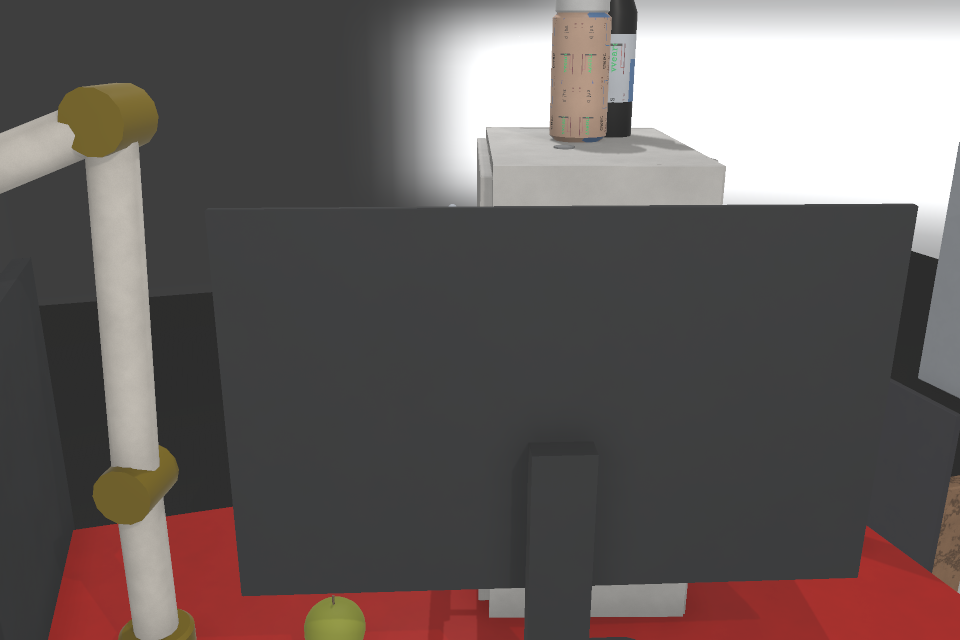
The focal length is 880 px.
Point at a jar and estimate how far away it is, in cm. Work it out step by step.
Position in the image: (580, 70)
Opposite edges: (551, 70), (608, 72)
Apparent span = √((608 − 551)² + (72 − 70)²) = 57 px
Real span ≈ 6.2 cm
Distance from the camera = focal length × real span / apparent span = 880 × 6.2 / 57 = 95.7 cm
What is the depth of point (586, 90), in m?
0.952
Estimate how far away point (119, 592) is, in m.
0.998
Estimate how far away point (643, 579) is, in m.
0.790
